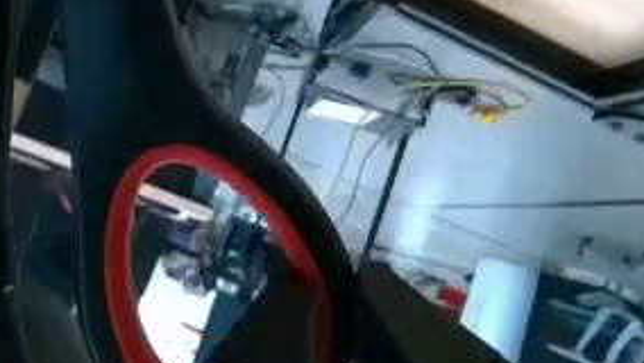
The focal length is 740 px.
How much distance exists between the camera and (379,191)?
3586 millimetres

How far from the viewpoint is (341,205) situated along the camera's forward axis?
3695 millimetres

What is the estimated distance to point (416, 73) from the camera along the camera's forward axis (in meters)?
2.941

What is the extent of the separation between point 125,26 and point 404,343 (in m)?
0.054

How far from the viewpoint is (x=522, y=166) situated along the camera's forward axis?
3.626 meters

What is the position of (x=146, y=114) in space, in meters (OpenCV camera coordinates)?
(-0.024, -0.009, 0.097)

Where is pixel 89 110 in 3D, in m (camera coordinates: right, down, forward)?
(-0.032, -0.010, 0.099)

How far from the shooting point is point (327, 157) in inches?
140.79

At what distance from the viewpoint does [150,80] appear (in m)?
0.097

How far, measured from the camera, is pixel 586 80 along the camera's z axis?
422 millimetres

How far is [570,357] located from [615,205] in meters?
1.336

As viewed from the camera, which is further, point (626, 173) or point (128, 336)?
point (626, 173)

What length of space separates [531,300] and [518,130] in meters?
1.873

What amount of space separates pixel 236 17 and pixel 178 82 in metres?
2.944

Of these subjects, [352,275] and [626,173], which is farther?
[626,173]

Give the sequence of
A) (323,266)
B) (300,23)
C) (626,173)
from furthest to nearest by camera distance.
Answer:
(626,173), (300,23), (323,266)

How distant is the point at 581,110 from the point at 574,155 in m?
2.969

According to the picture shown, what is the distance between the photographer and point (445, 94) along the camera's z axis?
3033 millimetres

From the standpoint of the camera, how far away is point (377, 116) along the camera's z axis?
3280mm

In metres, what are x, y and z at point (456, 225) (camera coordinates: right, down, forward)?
(0.841, 0.278, 4.712)

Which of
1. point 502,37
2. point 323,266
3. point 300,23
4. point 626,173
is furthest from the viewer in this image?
point 626,173

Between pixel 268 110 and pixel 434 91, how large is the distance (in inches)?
31.41
